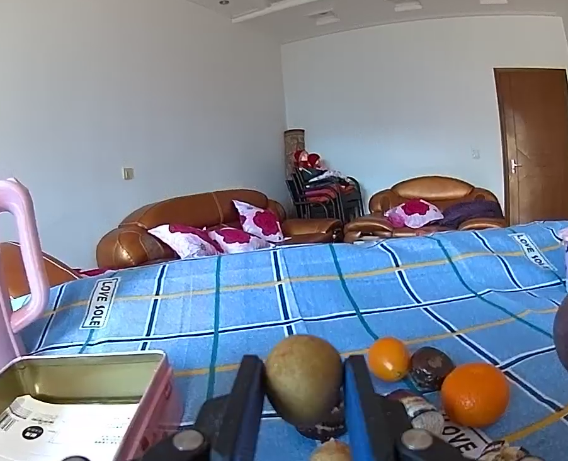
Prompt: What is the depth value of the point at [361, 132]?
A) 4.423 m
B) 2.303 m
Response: A

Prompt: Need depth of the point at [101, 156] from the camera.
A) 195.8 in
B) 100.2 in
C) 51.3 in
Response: B

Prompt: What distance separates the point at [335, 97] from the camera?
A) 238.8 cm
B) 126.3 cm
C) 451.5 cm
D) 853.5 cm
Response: C

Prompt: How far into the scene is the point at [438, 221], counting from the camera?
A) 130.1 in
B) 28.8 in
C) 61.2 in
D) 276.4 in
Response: A

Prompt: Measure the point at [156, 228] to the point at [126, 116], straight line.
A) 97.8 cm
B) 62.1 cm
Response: A

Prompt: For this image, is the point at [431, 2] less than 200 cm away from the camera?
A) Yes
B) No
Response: B

